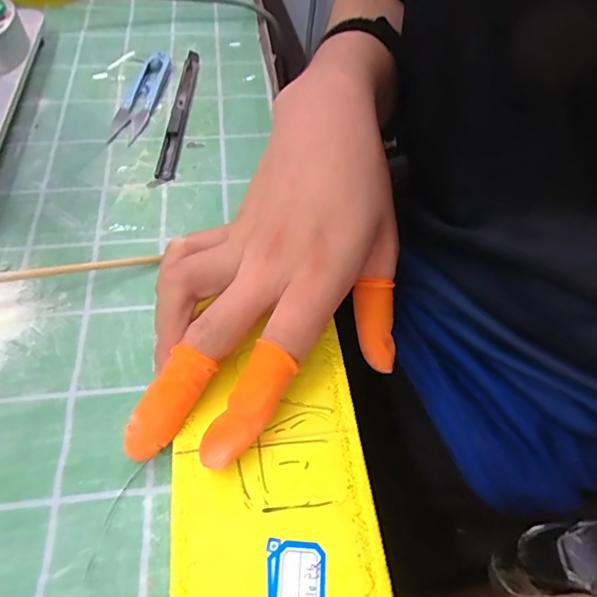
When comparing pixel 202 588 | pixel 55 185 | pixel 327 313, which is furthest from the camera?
pixel 55 185

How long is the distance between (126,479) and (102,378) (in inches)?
2.07

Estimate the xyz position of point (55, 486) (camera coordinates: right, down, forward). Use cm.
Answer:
(-10.4, 8.1, 19.8)

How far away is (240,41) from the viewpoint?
0.405 m

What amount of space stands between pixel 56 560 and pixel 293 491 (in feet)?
0.319

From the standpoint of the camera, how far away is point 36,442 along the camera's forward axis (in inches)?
8.26

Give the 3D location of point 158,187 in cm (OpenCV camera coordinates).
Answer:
(-9.2, -7.3, 30.3)

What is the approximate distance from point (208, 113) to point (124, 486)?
267mm

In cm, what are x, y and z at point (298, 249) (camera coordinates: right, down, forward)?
(0.0, -2.2, 21.2)

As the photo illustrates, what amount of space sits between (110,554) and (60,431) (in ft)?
0.200

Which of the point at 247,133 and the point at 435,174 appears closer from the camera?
the point at 435,174

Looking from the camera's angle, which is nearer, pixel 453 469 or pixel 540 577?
pixel 540 577

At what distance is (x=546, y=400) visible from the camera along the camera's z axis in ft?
0.942

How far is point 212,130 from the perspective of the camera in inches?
13.36

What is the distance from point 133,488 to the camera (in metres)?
0.200

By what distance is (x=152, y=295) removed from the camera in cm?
25.7

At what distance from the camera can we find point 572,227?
0.218m

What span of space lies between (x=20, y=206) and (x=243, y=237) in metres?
0.160

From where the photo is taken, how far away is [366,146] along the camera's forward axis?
0.226m

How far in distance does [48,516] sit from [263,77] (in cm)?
33.7

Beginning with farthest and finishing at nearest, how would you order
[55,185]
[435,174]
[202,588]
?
[55,185] → [435,174] → [202,588]

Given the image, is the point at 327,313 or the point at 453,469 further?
the point at 453,469

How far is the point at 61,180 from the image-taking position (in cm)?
30.2
